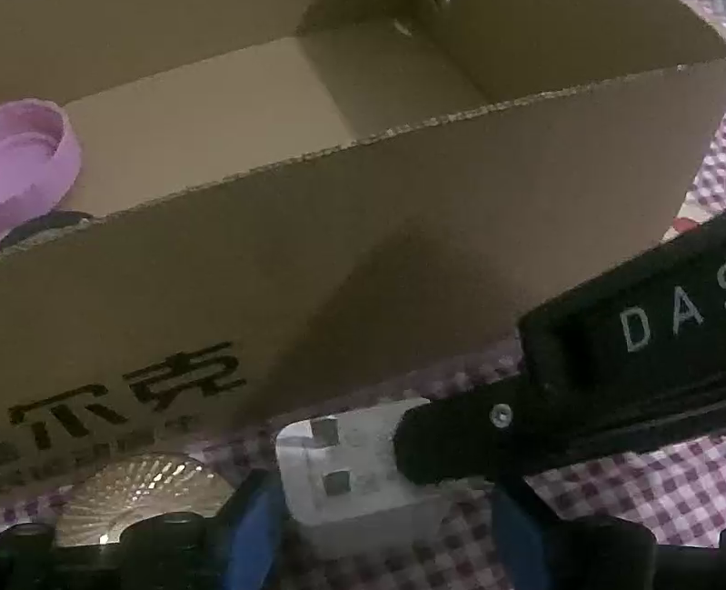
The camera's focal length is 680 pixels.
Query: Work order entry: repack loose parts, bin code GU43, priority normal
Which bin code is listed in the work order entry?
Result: GU43
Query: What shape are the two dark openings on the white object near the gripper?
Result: Roughly square
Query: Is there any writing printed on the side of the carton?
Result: Yes, there is.
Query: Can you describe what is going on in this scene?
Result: An open cardboard box sits on a checkered cloth, with a pinkish-purple round item visible inside it. In front of the box, a black gripper is positioned around a white block-like object with two square holes, and a shiny ribbed round object lies nearby.
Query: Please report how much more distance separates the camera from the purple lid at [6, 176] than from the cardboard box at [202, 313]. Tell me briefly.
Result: Looks like 0.107 m.
